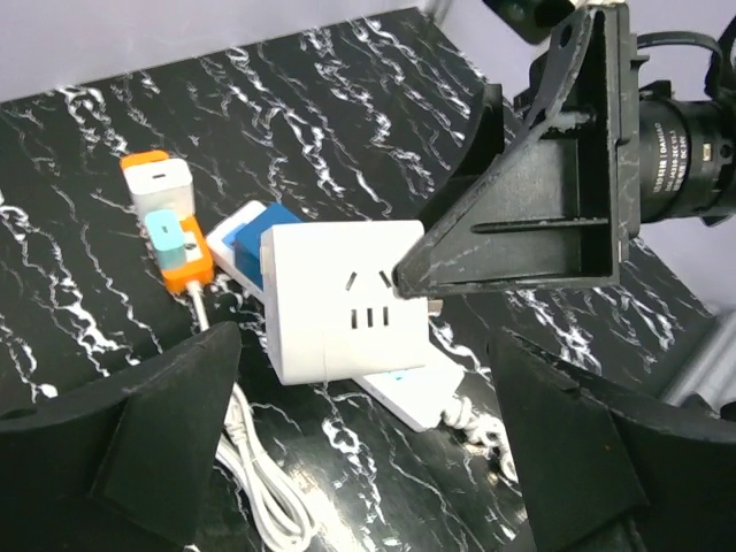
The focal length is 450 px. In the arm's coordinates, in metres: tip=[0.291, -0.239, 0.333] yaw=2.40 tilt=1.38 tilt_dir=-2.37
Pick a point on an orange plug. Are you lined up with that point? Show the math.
Orange plug: pixel (193, 271)
Going straight down, the gripper lands at: (354, 350)
Offset right in the picture ≈ -0.097 m
Offset up in the picture ≈ 0.166 m
Picture right, in the arm's axes = (cos(yaw), sin(yaw)) = (cos(2.40), sin(2.40)) = (-0.737, 0.675)
Picture up, in the arm's axes = (-sin(yaw), cos(yaw)) = (-0.675, -0.737)
Move = offset right × picture right + offset up × picture up = -0.097 × (-0.737, 0.675) + 0.166 × (-0.675, -0.737) = (-0.041, -0.188) m
Goal = tip + move = (0.291, -0.239) + (-0.041, -0.188) = (0.250, -0.427) m
Distance to move = √((-0.041)² + (-0.188)²) = 0.192 m
Lined up (within 0.02 m)? 0.192 ≥ 0.02, so no
